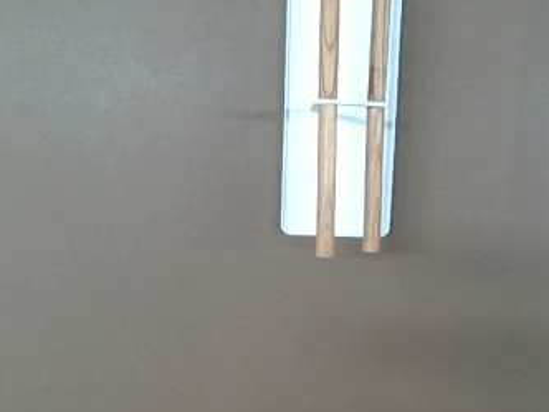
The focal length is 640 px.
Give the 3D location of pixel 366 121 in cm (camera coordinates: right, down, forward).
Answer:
(7.5, -6.7, 52.4)

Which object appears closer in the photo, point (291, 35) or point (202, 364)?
point (291, 35)

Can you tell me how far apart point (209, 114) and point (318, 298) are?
20.9 centimetres

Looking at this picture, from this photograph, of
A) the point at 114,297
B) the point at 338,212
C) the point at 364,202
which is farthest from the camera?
the point at 114,297

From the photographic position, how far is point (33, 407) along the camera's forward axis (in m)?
0.664

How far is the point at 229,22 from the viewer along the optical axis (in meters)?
0.619

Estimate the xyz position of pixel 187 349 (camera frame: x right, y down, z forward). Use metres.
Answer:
(-0.088, 0.148, 0.649)

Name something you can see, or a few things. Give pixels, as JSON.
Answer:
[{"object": "rack", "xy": [344, 103]}]

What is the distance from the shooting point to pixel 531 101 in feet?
1.998

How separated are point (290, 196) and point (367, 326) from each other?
0.154m

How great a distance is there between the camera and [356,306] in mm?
635

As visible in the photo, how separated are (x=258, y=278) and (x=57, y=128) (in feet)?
0.804

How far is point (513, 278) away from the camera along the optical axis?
0.624 m

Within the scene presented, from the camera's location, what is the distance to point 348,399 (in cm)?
64.4

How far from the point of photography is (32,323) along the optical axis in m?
0.656

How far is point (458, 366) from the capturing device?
24.96 inches

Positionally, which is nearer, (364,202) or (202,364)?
(364,202)

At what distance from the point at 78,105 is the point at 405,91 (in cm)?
31.5
